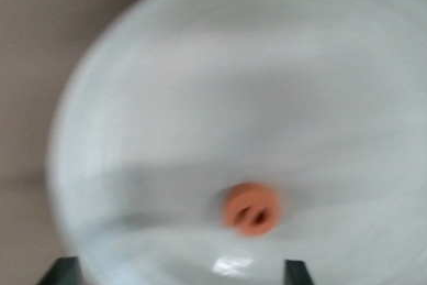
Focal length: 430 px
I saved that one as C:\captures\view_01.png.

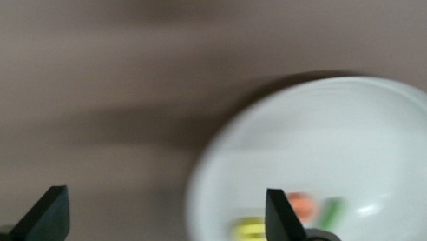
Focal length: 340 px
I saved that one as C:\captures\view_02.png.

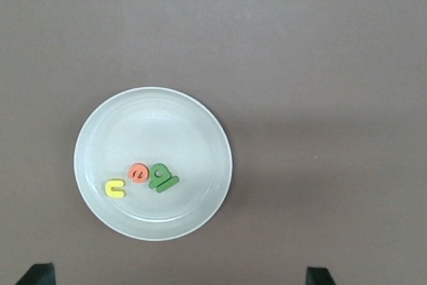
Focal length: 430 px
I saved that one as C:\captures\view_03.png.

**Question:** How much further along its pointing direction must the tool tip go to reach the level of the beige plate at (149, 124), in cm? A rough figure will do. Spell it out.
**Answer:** thirty-nine centimetres

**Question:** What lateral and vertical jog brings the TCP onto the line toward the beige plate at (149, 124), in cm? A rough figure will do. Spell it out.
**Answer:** left by seven centimetres / up by one centimetre

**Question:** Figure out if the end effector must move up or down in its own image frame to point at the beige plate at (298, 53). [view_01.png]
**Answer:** up

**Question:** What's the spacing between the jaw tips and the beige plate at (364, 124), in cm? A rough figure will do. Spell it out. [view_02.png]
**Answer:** sixteen centimetres

